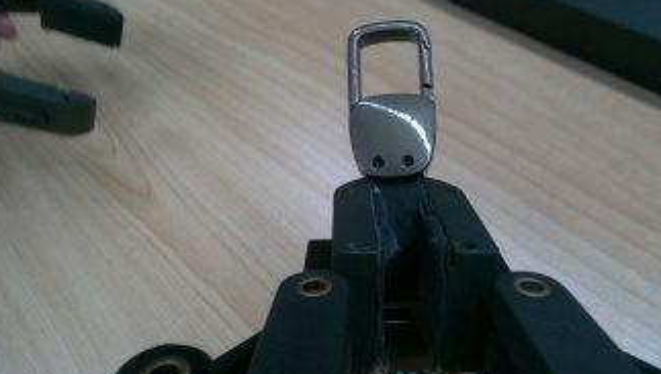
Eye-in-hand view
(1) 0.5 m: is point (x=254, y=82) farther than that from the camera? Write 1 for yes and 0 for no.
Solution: 0
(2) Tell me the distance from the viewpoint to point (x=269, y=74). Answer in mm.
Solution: Its depth is about 265 mm.
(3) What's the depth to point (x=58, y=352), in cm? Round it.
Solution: I'd estimate 20 cm.
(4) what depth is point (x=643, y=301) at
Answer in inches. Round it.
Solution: 7 in, roughly.
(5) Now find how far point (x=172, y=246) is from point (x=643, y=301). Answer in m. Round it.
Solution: Straight line: 0.21 m.
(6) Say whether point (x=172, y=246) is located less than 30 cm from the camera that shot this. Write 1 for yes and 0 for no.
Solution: 1
